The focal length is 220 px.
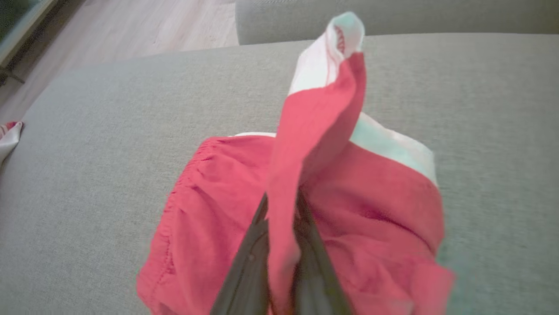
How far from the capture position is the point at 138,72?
1.077 feet

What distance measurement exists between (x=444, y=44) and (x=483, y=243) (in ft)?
0.62

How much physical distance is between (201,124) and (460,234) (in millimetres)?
240

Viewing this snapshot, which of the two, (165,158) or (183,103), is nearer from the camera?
(165,158)

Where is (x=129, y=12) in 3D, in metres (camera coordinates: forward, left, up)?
(1.319, 0.956, 1.035)

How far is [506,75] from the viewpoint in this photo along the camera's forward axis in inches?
6.66

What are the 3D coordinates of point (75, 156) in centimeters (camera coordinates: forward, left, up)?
(27.9, 27.3, 2.5)

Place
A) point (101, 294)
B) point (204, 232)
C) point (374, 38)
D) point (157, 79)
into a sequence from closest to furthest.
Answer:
point (204, 232)
point (101, 294)
point (374, 38)
point (157, 79)

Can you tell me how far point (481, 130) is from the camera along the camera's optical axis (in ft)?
0.51

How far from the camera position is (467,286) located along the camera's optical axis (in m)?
0.12

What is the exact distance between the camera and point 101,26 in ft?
4.39

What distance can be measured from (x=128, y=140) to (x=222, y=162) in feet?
0.61

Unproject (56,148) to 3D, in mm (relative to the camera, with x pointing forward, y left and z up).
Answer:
(304, 329, 39)

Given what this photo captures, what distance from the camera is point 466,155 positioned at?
0.489 feet

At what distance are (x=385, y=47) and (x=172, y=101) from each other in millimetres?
250

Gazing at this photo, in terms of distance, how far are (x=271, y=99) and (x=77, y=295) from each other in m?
0.27

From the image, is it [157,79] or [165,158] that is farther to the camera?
[157,79]

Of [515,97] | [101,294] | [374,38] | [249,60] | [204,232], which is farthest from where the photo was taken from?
[249,60]

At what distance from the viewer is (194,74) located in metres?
0.28

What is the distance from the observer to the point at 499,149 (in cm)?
14.5

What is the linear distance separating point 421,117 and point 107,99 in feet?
1.33

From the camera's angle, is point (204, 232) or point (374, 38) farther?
point (374, 38)

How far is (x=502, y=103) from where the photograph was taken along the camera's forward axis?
0.522 ft
